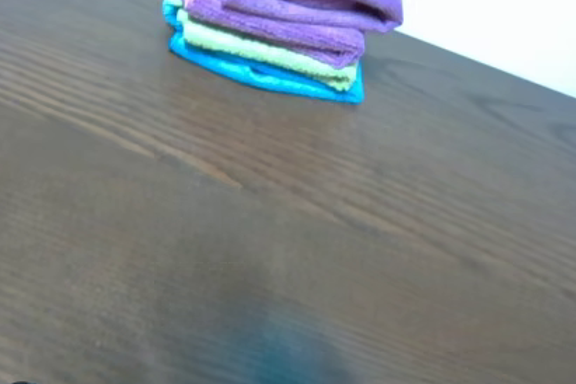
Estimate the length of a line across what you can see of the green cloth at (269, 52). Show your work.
Actual size ≈ 14.9 cm
Edges: (182, 25), (355, 80)
Size in the image = √((355 - 182)² + (80 - 25)²) = 182 px
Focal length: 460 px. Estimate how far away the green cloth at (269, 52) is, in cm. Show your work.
Distance from the camera = focal length × actual size / size in the image = 460 × 14.9 / 182 = 37.7 cm
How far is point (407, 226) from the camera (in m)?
0.324
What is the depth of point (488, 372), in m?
0.262
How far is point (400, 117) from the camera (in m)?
0.416
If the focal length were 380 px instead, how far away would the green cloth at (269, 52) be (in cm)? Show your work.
Distance from the camera = focal length × actual size / size in the image = 380 × 14.9 / 182 = 31.1 cm
